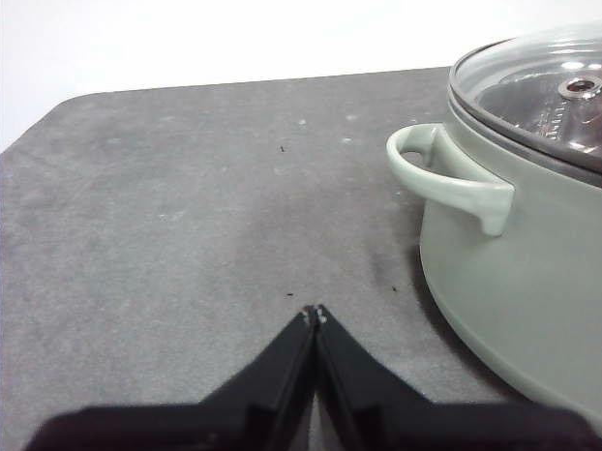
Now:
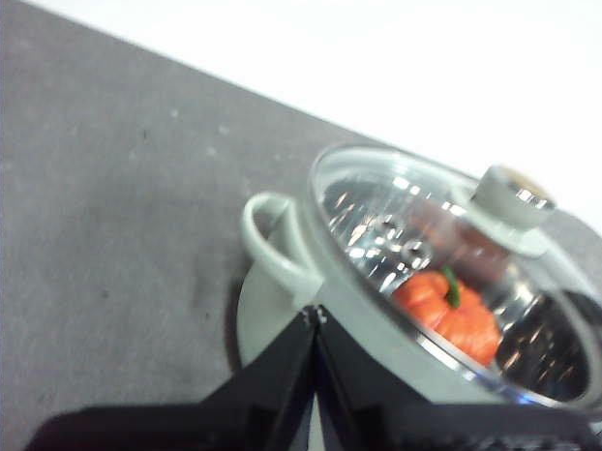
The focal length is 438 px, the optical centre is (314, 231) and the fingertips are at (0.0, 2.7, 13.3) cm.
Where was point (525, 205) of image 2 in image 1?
out of view
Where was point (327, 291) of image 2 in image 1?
[525, 197]
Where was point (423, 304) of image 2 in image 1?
out of view
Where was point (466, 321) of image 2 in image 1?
out of view
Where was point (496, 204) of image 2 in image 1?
out of view
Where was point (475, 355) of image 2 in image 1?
out of view
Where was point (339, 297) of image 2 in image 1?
[547, 197]
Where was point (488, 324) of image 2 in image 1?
out of view
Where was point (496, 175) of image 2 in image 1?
out of view
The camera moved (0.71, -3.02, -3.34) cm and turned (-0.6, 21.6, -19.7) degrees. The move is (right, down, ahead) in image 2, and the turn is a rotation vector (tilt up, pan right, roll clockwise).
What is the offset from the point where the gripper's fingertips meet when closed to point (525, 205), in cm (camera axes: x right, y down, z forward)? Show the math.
In image 1: out of view, so can't triangulate
Depth: about 25.8 cm
Right of the camera = (x - centre x) * depth / focal length = (525 - 314) * 25.8 / 438 = 12.4 cm
Down from the camera = (y - centre y) * depth / focal length = (205 - 231) * 25.8 / 438 = -1.5 cm
From the fingertips = (right, down, depth) - fingertips = (12.4, -1.5, 25.8) - (0.0, 2.7, 13.3) = (12.4, -4.2, 12.5) cm
Between the fingers? no
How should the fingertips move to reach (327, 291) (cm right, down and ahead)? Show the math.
In image 1: (525, 197)
Lens distortion: small
Corrected for the turn = (525, 197) rotated by (0.6, -21.6, 19.7) degrees = (348, 235)
Shift in y = 235 - 291 = -56 px
Pixels from centre = 235 - 231 = 4 px
Depth = (focal length * move down - pixels from centre * move ahead) / shift = (438 * (-3.02) - 4 * (-3.34)) / (-56) = (-1322.76 - (-13.36)) / (-56) = -1309.4 / (-56) = 23.4 cm
Right of the camera = (x - centre x) * depth / focal length = (327 - 314) * 23.4 / 438 = 0.7 cm
Down from the camera = (y - centre y) * depth / focal length = (291 - 231) * 23.4 / 438 = 3.2 cm
From the fingertips = (right, down, depth) - fingertips = (0.7, 3.2, 23.4) - (0.0, 2.7, 13.3) = (0.7, 0.5, 10.1) cm
Between the fingers? no
